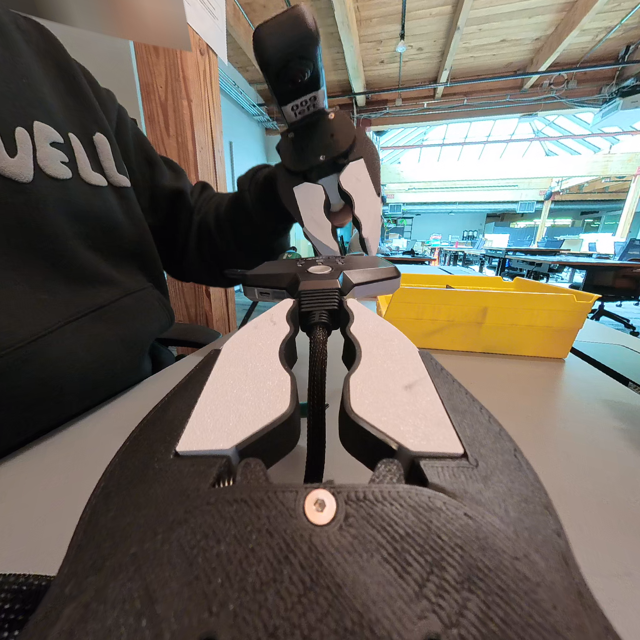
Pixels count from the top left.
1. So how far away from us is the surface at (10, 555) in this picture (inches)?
5.7in
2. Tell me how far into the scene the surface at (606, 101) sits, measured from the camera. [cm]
384.4cm
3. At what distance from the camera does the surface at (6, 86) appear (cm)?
22.7cm
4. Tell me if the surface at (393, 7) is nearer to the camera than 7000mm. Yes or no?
Yes
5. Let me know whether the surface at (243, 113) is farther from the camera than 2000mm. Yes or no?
Yes
